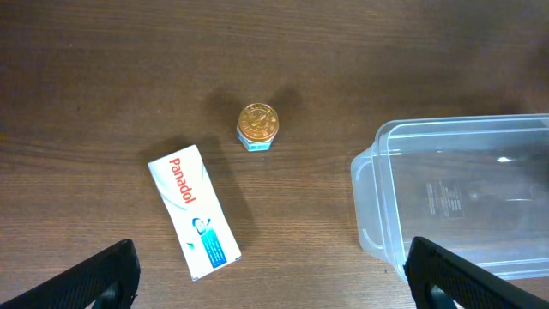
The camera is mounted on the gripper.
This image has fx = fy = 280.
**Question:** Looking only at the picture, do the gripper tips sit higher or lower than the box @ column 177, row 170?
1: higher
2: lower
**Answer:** 2

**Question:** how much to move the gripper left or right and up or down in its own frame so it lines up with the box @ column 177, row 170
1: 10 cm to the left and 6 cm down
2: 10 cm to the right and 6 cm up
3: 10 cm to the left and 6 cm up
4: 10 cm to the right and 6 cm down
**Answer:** 1

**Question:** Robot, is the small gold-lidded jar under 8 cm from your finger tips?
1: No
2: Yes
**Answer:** 1

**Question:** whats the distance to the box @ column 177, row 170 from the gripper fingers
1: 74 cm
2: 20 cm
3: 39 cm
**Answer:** 2

